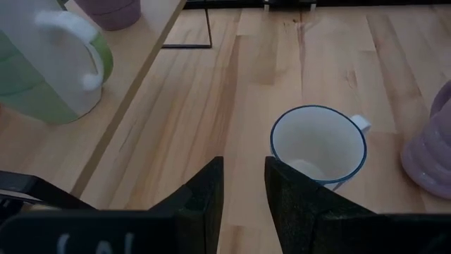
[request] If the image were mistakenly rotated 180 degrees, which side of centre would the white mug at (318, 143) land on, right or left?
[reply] Left
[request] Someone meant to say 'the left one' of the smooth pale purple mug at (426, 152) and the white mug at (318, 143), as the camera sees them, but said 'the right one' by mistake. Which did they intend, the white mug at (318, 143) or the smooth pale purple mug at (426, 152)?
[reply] The white mug
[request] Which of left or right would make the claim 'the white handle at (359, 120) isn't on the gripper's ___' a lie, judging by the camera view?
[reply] Right
